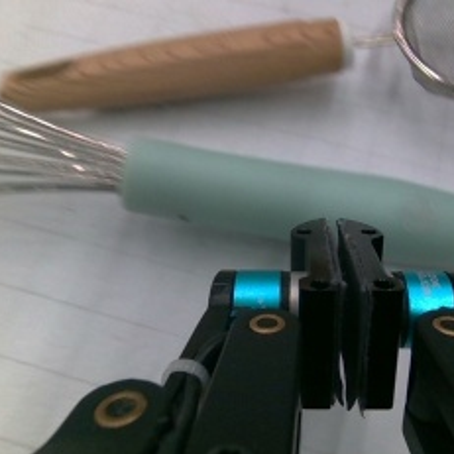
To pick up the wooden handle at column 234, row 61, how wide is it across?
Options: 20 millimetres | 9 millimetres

20 millimetres

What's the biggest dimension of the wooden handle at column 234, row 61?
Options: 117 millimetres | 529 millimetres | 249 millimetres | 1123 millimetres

117 millimetres

